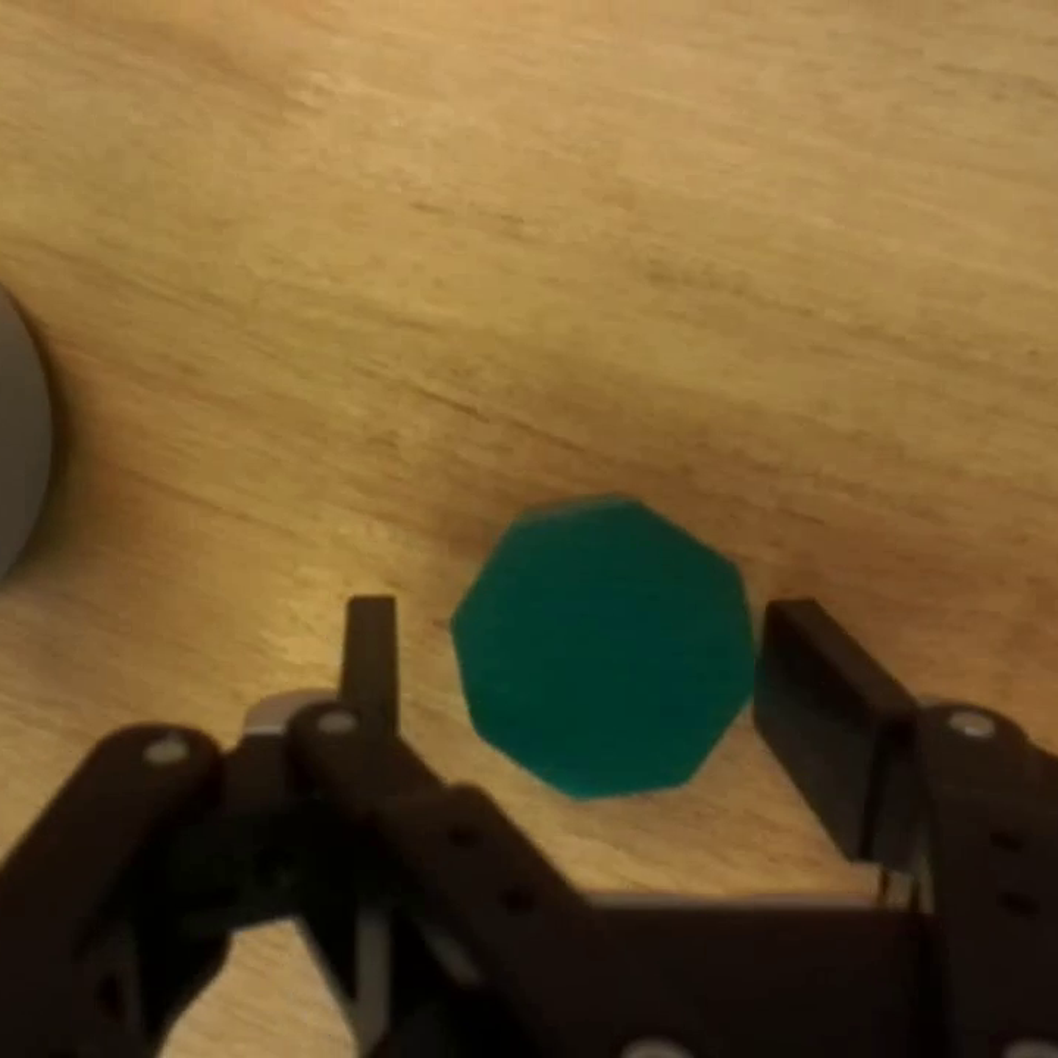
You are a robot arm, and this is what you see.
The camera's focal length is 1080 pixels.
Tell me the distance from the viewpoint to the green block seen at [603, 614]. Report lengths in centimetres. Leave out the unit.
13.6
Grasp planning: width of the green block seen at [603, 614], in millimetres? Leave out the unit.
37
